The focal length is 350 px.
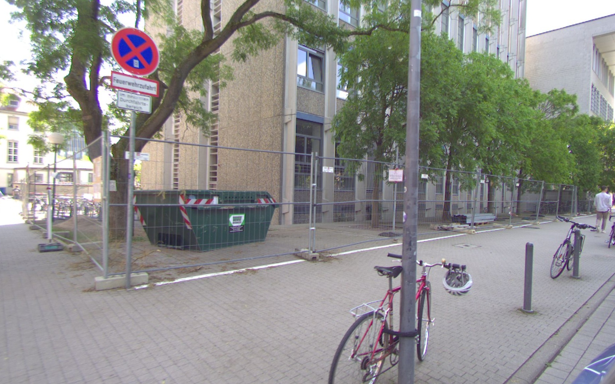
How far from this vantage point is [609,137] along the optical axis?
2750 cm

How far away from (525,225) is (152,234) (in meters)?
14.7

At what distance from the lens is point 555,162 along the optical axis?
59.1ft

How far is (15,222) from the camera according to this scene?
16.0m

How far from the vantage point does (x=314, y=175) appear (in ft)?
21.8

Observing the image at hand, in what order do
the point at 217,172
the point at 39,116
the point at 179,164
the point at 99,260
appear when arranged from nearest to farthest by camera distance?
1. the point at 99,260
2. the point at 39,116
3. the point at 217,172
4. the point at 179,164

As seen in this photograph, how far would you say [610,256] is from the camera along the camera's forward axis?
26.9 ft

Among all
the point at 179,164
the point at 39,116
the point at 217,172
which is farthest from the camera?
the point at 179,164

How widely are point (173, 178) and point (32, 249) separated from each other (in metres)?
19.3

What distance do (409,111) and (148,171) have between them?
103ft

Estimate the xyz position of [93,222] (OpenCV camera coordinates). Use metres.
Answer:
(-8.73, 1.22, 14.53)

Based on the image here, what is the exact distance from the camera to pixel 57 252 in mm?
7481

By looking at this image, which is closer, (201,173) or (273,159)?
(273,159)

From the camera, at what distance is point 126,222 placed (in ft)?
33.9

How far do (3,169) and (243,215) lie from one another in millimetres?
62320

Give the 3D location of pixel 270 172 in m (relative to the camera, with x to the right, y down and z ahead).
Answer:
(-1.80, -0.92, 17.29)

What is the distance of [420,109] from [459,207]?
29.5 metres

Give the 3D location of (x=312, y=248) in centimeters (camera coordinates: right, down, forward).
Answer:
(12, 119, 775)

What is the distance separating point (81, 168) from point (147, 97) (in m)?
73.7

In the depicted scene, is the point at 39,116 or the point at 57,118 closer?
the point at 39,116

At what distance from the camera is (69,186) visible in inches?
1600

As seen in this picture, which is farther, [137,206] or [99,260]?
[137,206]

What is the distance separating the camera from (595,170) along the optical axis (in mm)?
24409
